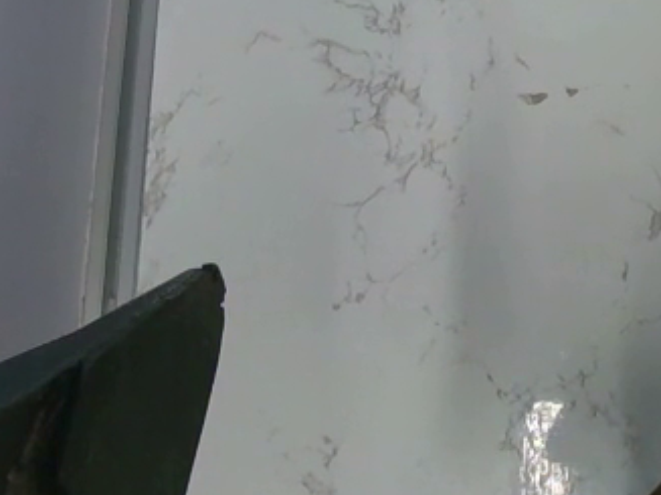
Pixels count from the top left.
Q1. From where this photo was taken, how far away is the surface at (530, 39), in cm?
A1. Looks like 30.6 centimeters.

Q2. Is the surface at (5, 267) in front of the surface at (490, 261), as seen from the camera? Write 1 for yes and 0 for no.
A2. 0

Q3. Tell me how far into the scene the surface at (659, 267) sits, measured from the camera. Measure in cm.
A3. Approximately 27.8 centimeters.

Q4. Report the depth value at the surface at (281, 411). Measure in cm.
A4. The depth is 32.7 centimeters.

